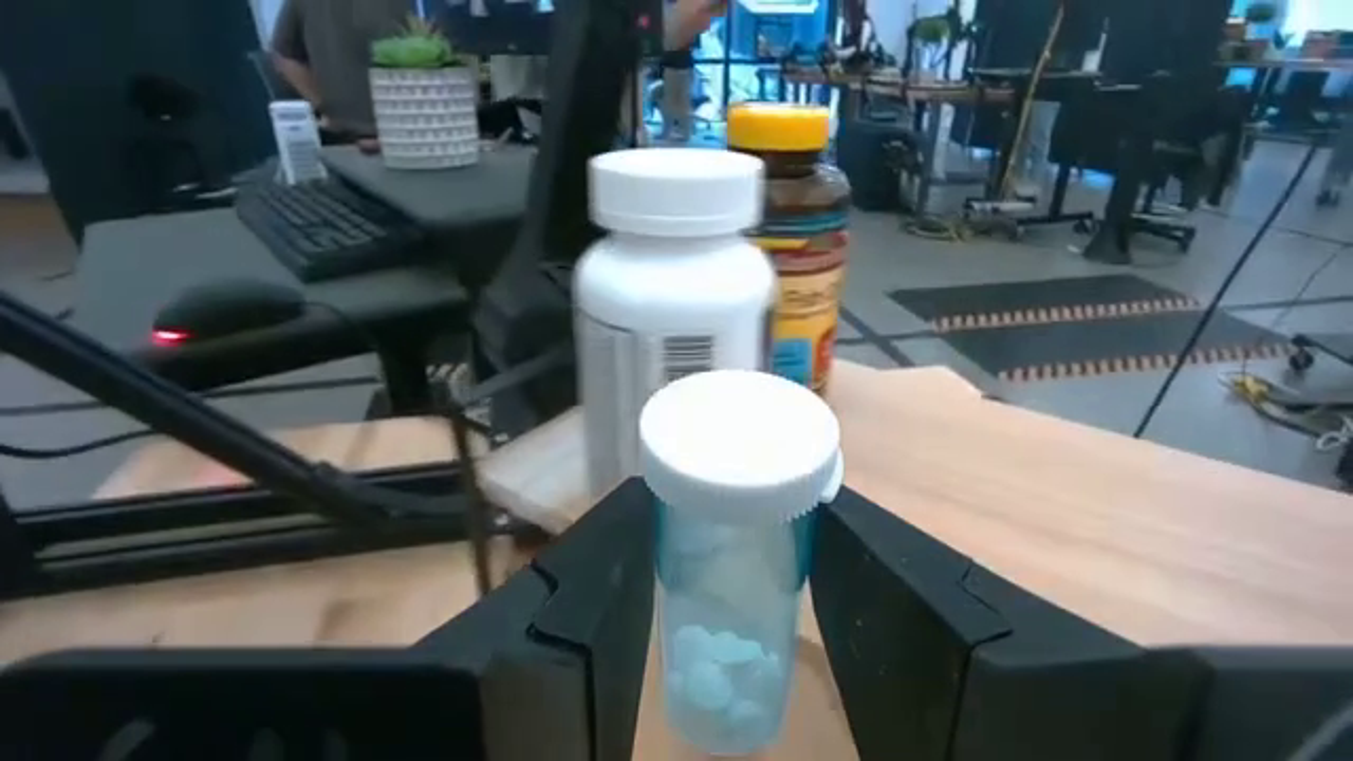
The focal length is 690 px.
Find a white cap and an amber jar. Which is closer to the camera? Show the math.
White cap: pixel (664, 191), depth ≈ 18.7 cm
Amber jar: pixel (776, 130), depth ≈ 29.1 cm
Comparison: 18.7 < 29.1
Answer: white cap
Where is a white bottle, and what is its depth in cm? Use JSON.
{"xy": [673, 277], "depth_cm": 19.8}
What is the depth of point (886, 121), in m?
4.806
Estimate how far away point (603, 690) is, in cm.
6.7
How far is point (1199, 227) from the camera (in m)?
4.184
